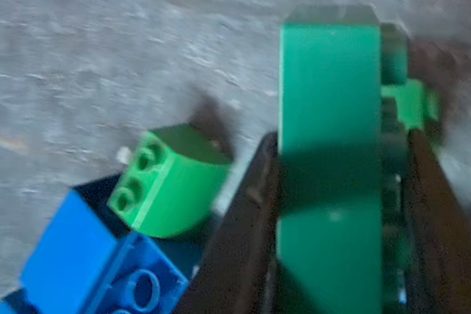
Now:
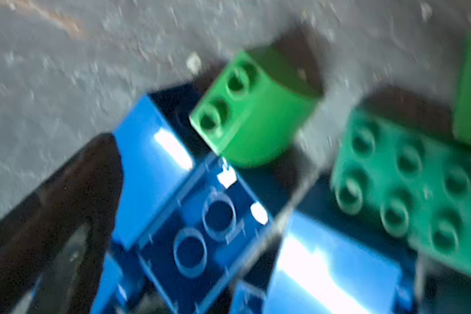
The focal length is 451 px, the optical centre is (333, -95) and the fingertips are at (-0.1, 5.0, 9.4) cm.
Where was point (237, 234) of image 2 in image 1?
[158, 303]
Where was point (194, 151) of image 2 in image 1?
[116, 233]
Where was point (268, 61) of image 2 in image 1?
[176, 136]
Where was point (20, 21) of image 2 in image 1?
out of view
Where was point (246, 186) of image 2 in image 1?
[165, 257]
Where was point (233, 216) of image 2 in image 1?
[156, 288]
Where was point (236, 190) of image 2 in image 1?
[158, 262]
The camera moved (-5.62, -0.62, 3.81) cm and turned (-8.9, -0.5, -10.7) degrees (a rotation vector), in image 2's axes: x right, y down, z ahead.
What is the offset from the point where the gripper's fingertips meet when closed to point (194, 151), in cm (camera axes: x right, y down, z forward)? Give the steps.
In image 1: (116, 233)
Lens distortion: small
With the camera's turn undone = (116, 233) rotated by (8.9, 0.5, 10.7) degrees = (93, 95)
Parallax in x = 93 - 194 = -101 px
Pixels from centre = 93 - 333 = -240 px
Depth = (focal length * move right - pixels from centre * move ahead) / parallax = (451 * (-5.62) - (-240) * 3.81) / (-101) = (-2534.62 - (-914.4)) / (-101) = -1620.22 / (-101) = 16.0 cm
Right of the camera ~ -4.9 cm
Down from the camera ~ 8.2 cm
Offset = (right, down, depth) - fingertips = (-4.9, 8.2, 16.0) - (-0.1, 5.0, 9.4) = (-4.8, 3.2, 6.6) cm
Between the fingers? no
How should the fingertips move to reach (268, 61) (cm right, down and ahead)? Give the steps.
In image 1: (176, 136)
Lens distortion: small
With the camera's turn undone = (176, 136) rotated by (8.9, 0.5, 10.7) degrees = (158, 23)
Parallax in x = 158 - 268 = -110 px
Pixels from centre = 158 - 333 = -175 px
Depth = (focal length * move right - pixels from centre * move ahead) / parallax = (451 * (-5.62) - (-175) * 3.81) / (-110) = (-2534.62 - (-666.75)) / (-110) = -1867.87 / (-110) = 17.0 cm
Right of the camera ~ -2.5 cm
Down from the camera ~ 5.5 cm
Offset = (right, down, depth) - fingertips = (-2.5, 5.5, 17.0) - (-0.1, 5.0, 9.4) = (-2.4, 0.5, 7.6) cm
Between the fingers? no
